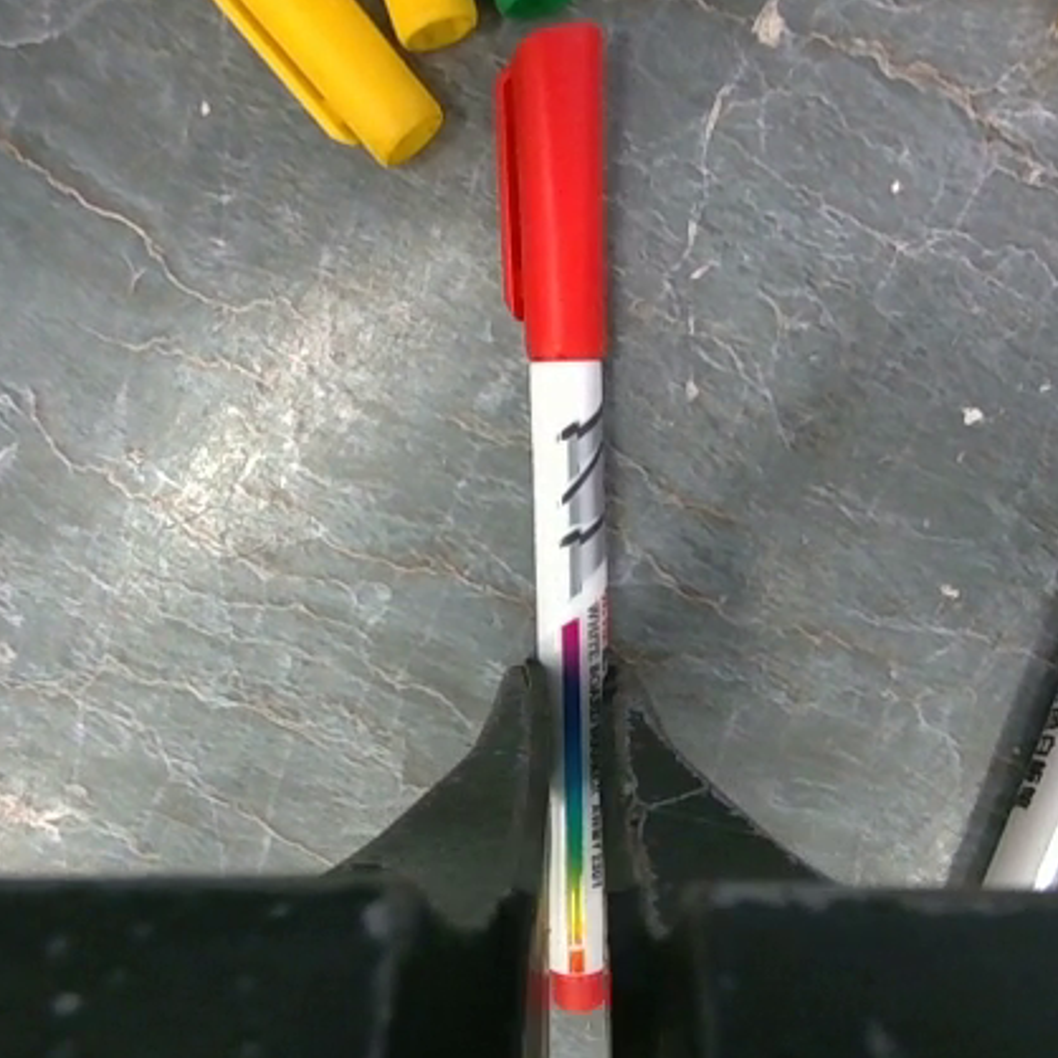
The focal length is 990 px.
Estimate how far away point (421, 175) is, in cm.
13.6
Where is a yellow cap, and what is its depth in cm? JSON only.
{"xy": [302, 26], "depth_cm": 12.4}
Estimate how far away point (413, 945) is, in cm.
3.3
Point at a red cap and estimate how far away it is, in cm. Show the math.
Location: (550, 89)
Opposite edges: (548, 29), (553, 361)
Span in the image = √((553 − 548)² + (361 − 29)²) = 332 px
Physical span ≈ 4.1 cm
Depth = focal length × physical span / span in the image = 990 × 4.1 / 332 = 12.2 cm
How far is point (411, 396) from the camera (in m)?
0.143
